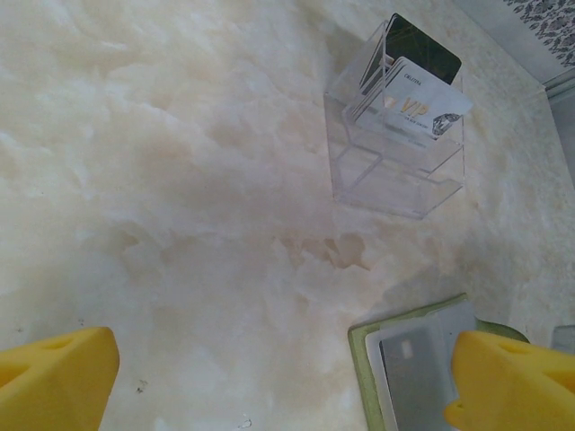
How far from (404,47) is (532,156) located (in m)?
0.424

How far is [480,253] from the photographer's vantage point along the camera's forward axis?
36.4 centimetres

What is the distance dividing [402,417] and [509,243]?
284 millimetres

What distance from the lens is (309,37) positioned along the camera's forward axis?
295 millimetres

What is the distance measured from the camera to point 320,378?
0.209 metres

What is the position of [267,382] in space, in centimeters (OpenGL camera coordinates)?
(-0.8, -8.8, -18.9)

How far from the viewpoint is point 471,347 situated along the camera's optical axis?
0.281 feet

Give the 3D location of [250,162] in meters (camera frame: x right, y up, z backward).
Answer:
(-0.020, 0.036, -0.223)

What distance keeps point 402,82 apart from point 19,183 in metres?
0.232

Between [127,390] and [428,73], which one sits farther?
[428,73]

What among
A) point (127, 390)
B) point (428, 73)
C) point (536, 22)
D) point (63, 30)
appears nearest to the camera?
point (127, 390)

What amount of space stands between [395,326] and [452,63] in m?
0.210

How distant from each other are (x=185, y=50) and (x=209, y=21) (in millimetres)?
36

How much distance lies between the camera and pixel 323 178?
10.14 inches

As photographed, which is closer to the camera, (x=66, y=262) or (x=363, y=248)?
(x=66, y=262)

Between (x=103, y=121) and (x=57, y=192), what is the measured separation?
0.044 m

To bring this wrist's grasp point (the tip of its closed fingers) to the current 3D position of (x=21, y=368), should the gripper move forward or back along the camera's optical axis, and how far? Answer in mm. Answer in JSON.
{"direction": "back", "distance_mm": 23}

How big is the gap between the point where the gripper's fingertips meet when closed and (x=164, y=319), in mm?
94

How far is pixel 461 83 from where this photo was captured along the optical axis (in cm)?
44.9

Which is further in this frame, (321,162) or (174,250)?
(321,162)

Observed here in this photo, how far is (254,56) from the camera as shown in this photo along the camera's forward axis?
0.251 m

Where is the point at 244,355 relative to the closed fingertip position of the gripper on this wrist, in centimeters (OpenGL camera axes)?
(-2.0, -3.8, -9.2)

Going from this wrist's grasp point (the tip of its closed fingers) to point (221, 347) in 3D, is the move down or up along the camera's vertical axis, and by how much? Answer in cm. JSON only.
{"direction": "down", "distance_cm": 3.2}

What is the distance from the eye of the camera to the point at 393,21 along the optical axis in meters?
0.241

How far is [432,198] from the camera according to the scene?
1.083 feet

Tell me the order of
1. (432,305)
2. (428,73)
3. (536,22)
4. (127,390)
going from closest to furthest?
1. (127,390)
2. (428,73)
3. (432,305)
4. (536,22)

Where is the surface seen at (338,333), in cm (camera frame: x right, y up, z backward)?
(3.6, -7.4, -22.6)
